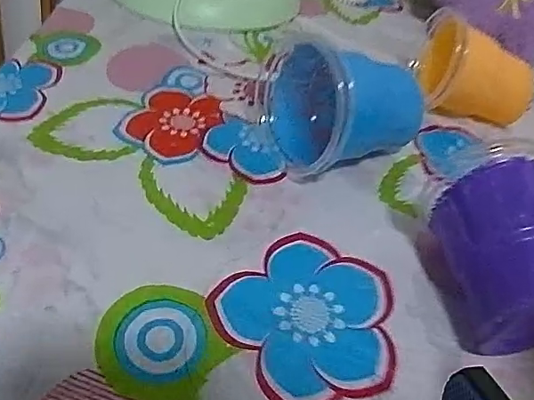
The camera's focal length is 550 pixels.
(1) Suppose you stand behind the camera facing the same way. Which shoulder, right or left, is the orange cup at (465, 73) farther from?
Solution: left
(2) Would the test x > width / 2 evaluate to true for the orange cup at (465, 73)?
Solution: yes
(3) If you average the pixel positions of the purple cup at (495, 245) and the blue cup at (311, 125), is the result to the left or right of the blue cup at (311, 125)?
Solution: right
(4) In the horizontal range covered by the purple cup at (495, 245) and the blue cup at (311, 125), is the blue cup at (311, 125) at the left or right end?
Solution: left
